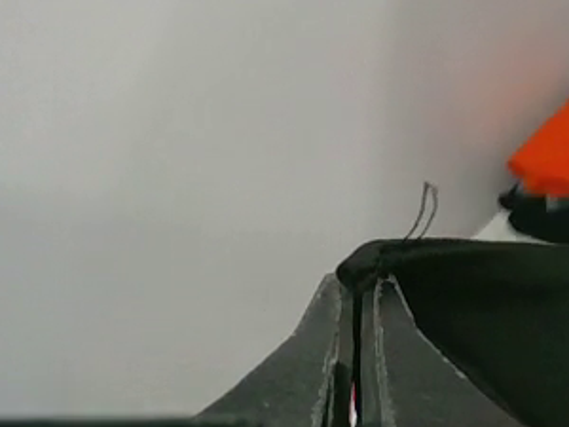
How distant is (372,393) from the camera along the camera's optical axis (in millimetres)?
87

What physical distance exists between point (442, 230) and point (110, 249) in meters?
0.44

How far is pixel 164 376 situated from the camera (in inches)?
32.94

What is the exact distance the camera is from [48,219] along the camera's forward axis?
0.72 m

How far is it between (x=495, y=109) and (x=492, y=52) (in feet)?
0.25

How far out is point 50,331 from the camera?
75.6cm

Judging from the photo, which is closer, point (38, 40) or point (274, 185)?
point (38, 40)

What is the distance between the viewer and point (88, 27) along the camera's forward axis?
682mm

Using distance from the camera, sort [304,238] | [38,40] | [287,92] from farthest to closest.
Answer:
[304,238]
[287,92]
[38,40]

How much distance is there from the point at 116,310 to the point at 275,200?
0.670 feet

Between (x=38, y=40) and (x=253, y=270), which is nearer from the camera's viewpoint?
(x=38, y=40)

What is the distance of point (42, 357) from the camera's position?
76.0 centimetres

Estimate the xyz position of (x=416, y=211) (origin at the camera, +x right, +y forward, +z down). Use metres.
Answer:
(0.171, 0.947, -0.003)

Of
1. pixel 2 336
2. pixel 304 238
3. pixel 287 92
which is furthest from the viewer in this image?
pixel 304 238

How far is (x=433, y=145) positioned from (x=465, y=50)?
0.411 ft

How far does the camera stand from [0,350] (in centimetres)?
73.7

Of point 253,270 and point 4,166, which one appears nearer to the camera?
point 4,166

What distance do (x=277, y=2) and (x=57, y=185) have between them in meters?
0.28

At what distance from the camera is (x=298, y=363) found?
0.10 metres

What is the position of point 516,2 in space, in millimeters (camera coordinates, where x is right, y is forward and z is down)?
(300, 925, -272)

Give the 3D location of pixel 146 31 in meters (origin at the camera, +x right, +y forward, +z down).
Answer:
(-0.127, 0.709, -0.171)

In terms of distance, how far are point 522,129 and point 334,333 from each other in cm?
95.9

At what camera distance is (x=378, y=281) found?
0.445ft
